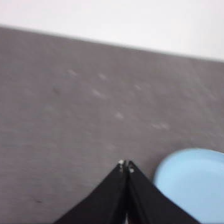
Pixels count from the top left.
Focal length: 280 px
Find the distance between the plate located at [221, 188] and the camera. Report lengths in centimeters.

41.1 cm

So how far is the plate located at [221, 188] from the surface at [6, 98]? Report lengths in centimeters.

37.7 cm

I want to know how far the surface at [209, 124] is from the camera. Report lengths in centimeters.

55.7 cm

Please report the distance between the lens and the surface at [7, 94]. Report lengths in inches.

19.8 in

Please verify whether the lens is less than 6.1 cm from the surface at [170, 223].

no

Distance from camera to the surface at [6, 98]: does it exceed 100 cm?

no

